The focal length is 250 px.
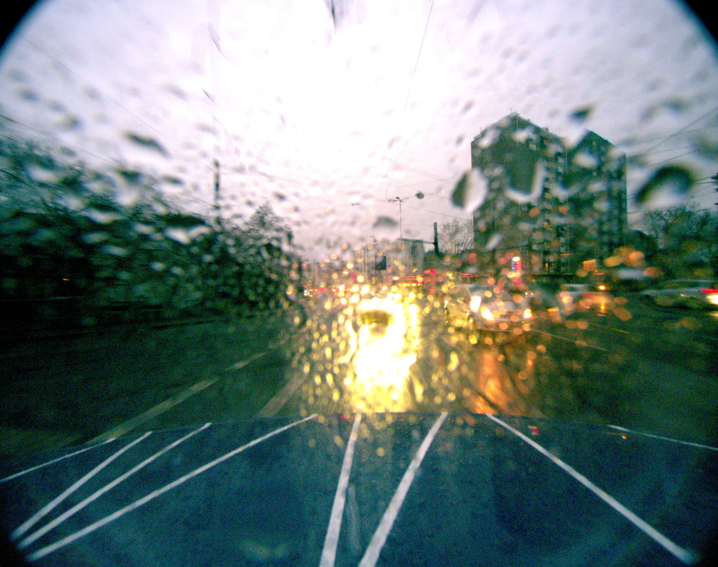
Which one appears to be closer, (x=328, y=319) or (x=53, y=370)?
(x=53, y=370)

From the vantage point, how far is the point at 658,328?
888cm

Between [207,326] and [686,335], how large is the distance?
18422 millimetres

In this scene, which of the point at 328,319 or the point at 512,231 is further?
the point at 512,231

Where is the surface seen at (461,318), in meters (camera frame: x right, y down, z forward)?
(3.49, 1.12, 8.72)

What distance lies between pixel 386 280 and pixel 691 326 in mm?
36461

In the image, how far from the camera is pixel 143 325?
12.5 metres

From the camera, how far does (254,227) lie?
20.0 metres

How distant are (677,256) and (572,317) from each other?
94.4 m

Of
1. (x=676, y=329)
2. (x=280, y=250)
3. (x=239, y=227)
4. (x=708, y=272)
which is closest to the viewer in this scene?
(x=676, y=329)

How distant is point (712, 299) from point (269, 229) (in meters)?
26.1

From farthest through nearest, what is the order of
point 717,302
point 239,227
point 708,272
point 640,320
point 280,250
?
point 708,272, point 280,250, point 239,227, point 717,302, point 640,320

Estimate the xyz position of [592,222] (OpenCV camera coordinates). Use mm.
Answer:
(62918, -17356, 68199)

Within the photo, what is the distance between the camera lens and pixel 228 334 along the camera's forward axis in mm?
9687

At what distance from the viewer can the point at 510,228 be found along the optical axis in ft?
206

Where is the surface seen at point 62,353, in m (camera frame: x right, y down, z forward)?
(-8.74, 1.96, 7.39)

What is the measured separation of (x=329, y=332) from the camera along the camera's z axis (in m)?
9.64

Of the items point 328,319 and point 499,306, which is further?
point 328,319

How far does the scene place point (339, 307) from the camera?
21977 millimetres

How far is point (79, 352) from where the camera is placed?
7.48 meters

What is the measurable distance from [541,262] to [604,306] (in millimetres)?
61682

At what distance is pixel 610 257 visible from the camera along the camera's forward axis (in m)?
74.5

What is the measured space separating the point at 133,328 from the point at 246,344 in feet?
24.8
